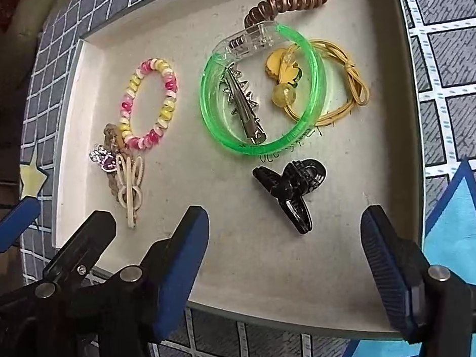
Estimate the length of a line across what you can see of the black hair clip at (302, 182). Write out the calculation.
True size ≈ 3.0 cm
Endpoints: (278, 202), (324, 166)
Apparent size = √((324 − 278)² + (202 − 166)²) = 58 px
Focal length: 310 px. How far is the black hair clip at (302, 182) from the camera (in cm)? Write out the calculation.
Distance from the camera = focal length × true size / apparent size = 310 × 3.0 / 58 = 16.0 cm
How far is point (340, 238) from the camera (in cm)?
15.2
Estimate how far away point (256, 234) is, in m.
0.171
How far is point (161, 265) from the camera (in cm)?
7.9
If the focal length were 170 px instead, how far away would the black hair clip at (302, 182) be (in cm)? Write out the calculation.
Distance from the camera = focal length × true size / apparent size = 170 × 3.0 / 58 = 8.8 cm
